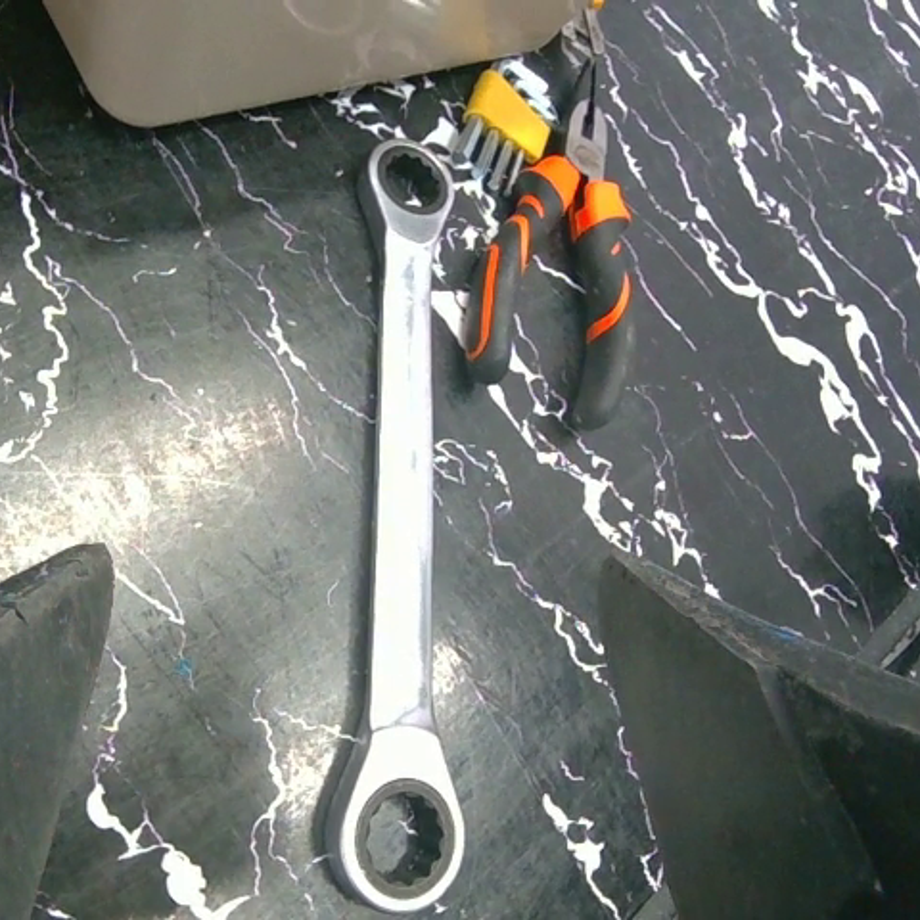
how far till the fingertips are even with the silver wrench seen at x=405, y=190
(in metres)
About 0.170 m, forward only.

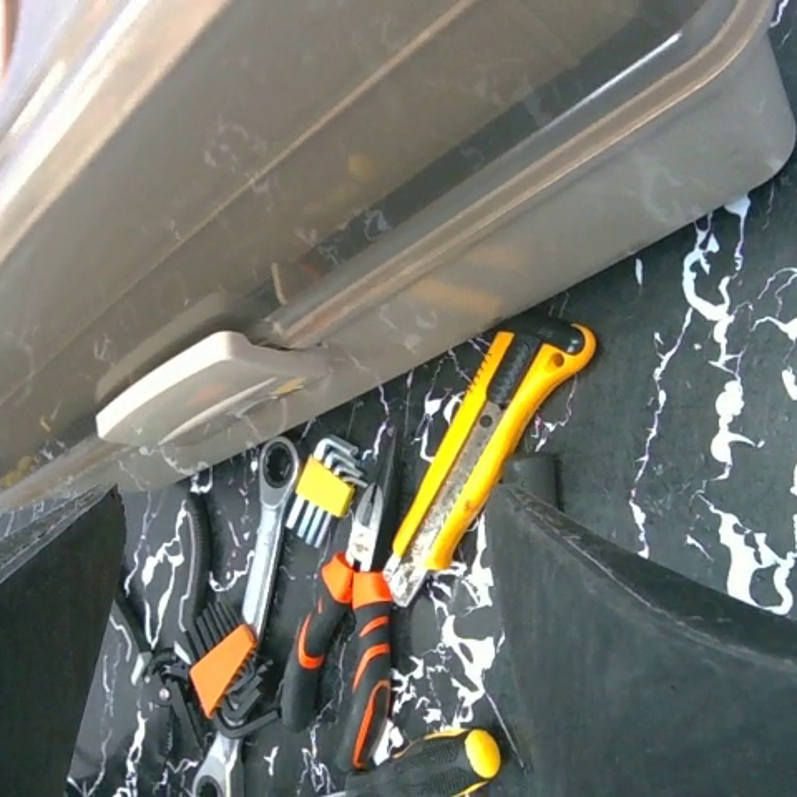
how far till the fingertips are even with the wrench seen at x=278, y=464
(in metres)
About 0.156 m, forward only.

